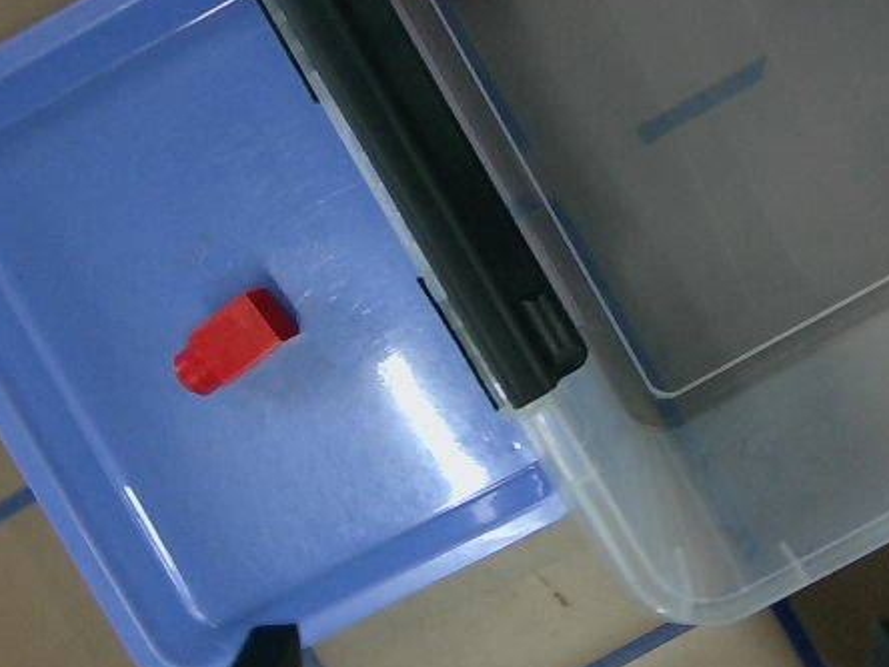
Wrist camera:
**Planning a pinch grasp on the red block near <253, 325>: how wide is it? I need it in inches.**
approx. 1.3 inches

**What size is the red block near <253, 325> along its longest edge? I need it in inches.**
approx. 2.4 inches

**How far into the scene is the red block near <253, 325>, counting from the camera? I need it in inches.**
approx. 18.0 inches

